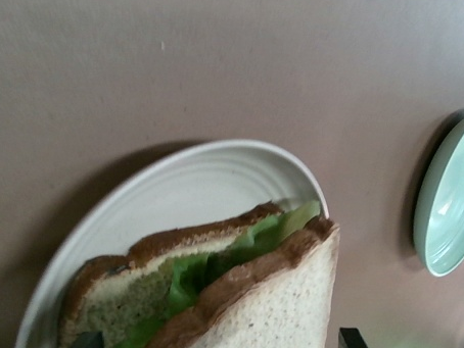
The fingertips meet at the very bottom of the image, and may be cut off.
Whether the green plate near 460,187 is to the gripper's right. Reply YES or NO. YES
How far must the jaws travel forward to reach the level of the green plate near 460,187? The green plate near 460,187 is 0.319 meters ahead.
